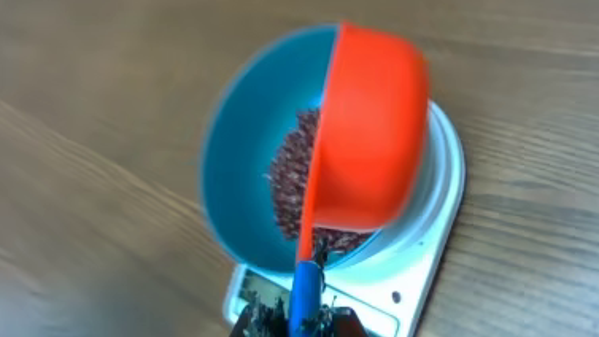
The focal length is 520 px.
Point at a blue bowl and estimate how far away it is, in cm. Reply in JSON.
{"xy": [277, 88], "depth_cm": 39.4}
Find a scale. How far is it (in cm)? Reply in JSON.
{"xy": [378, 282], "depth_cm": 35.5}
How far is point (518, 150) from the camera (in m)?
0.36
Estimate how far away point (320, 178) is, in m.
0.13
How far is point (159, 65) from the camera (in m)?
0.61
